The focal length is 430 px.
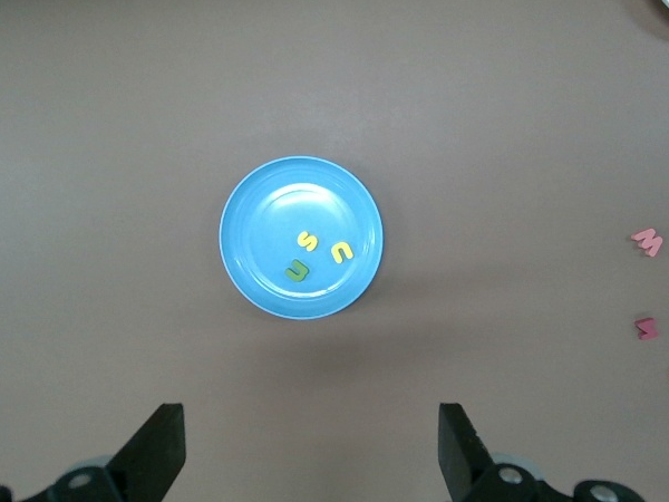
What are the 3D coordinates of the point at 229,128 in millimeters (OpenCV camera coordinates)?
(-130, -151, 535)

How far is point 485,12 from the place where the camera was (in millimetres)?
503

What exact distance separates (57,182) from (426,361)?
528mm

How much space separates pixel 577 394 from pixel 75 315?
26.28 inches

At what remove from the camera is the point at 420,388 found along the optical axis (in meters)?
0.563

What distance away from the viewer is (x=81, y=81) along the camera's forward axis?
53.7 centimetres

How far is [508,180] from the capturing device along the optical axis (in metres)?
0.525

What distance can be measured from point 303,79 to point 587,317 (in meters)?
0.462

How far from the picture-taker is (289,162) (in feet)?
1.703

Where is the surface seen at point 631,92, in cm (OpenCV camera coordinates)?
(35.5, -19.0, 50.5)

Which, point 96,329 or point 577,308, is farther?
point 96,329

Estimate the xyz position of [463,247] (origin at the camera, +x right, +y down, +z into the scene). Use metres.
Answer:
(0.161, -0.005, 0.538)

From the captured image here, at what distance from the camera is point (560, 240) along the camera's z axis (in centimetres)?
53.1

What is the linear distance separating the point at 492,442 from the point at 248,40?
599 mm

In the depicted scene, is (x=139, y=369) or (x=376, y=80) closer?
(x=376, y=80)

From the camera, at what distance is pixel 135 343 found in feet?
1.886

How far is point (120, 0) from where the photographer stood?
0.523 metres

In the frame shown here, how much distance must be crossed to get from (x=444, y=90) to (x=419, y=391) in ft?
1.244

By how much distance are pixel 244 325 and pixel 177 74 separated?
0.325 m

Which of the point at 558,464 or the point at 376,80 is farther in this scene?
the point at 558,464

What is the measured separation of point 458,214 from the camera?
53.3cm
